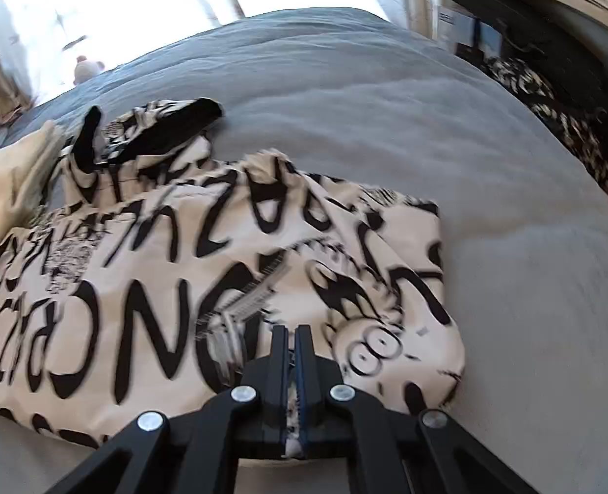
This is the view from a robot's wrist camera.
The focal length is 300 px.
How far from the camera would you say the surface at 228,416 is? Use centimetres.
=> Depth: 6.6 cm.
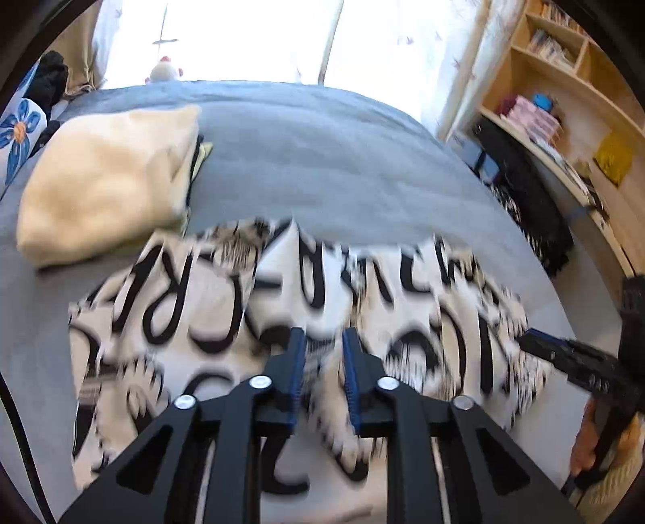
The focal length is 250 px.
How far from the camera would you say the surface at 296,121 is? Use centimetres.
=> Depth: 55.2 cm.
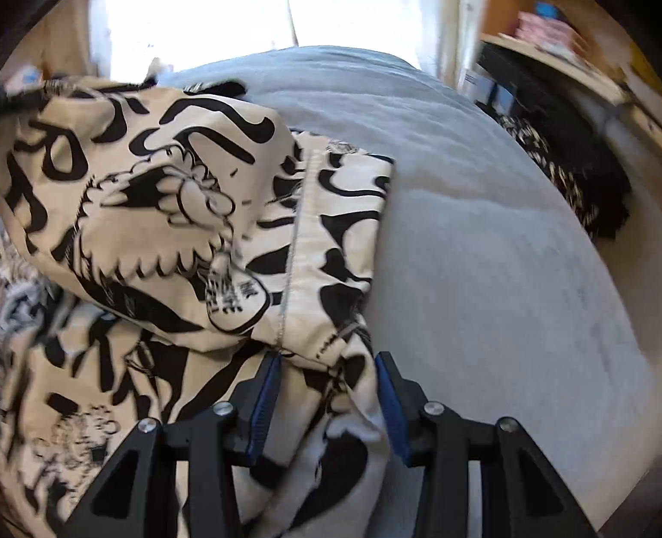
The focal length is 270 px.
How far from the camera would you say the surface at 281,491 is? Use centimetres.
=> Depth: 8.6 cm.
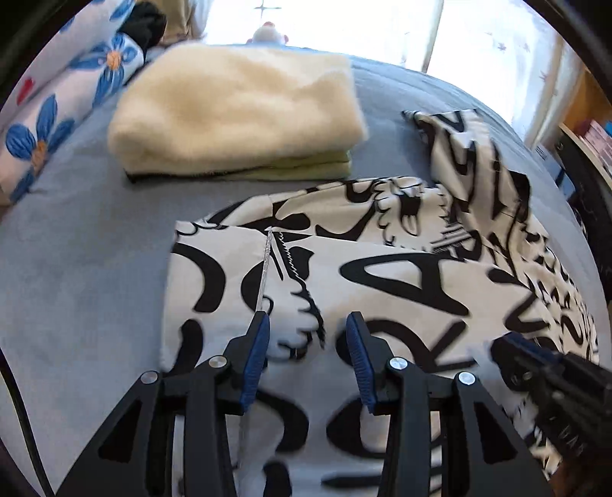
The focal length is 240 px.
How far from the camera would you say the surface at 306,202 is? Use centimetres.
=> Depth: 19.4 cm.
